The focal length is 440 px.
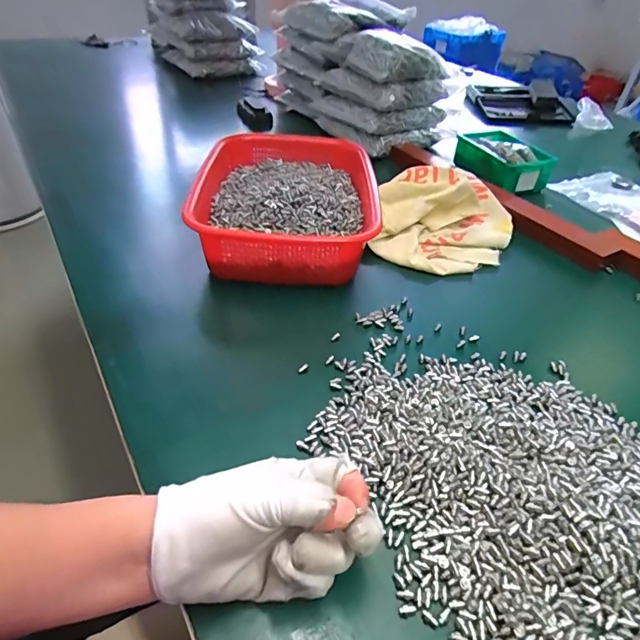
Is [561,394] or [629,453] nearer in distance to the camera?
[629,453]

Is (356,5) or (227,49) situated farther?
(227,49)

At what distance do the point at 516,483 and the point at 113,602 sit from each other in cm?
25.8

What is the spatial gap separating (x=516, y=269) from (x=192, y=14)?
3.682 feet

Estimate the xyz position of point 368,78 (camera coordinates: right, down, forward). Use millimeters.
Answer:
(82, -411, 756)

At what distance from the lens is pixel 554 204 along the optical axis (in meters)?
0.69

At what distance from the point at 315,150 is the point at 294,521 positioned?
54.2 cm

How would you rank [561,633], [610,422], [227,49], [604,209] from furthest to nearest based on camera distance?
[227,49], [604,209], [610,422], [561,633]

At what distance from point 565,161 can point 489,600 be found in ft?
3.14

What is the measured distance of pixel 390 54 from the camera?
708mm

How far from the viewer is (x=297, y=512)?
22.4 cm

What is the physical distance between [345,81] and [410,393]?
0.65 metres

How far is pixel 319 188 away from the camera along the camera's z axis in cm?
54.5

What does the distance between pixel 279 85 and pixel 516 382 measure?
903 millimetres

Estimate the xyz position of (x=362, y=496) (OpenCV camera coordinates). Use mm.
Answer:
(23, 97, 244)

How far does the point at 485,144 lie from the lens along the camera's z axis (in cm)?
76.7

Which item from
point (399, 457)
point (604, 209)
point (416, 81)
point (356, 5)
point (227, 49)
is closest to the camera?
point (399, 457)

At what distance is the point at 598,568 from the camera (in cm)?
27.0

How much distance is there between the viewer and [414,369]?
0.40 m

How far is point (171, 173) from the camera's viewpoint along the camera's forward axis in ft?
5.26

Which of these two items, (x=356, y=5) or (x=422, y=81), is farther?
(x=356, y=5)

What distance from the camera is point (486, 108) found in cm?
103.0

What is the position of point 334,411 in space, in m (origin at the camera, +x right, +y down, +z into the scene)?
(0.011, 0.074, 0.357)
